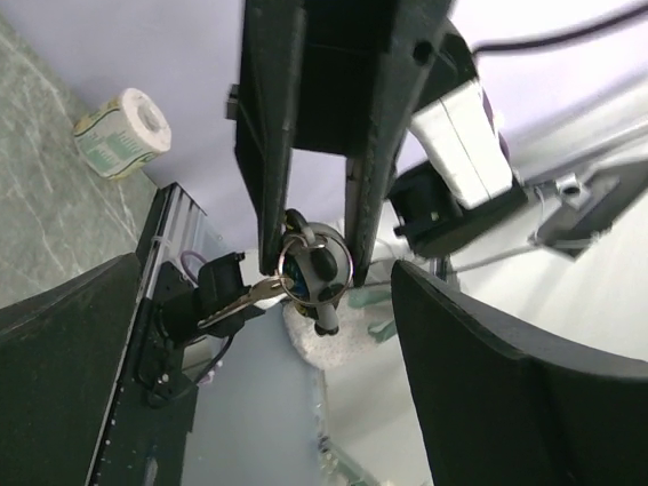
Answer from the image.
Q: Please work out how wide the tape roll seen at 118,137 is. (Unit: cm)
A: 12.8 cm
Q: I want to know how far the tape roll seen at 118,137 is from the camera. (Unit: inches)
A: 23.1 in.
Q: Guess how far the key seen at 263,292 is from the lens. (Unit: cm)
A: Somewhere near 51.3 cm.
